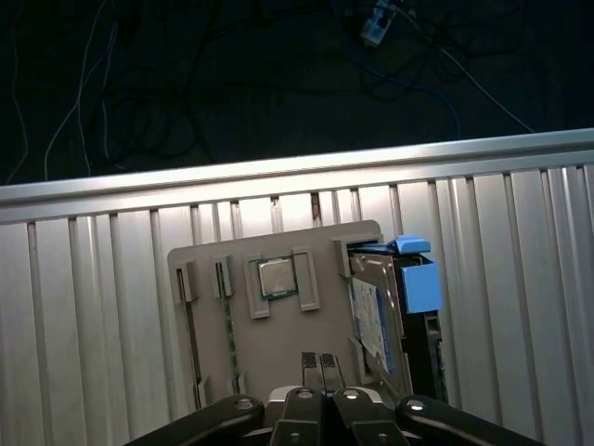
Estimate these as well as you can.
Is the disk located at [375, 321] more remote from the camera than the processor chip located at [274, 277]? nope
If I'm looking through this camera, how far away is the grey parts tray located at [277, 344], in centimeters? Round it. 35 cm
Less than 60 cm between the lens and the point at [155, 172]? yep
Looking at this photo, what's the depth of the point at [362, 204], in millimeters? 367 mm
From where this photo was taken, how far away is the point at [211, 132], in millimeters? 1195 mm
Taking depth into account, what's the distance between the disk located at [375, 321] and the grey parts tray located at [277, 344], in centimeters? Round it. 12 cm
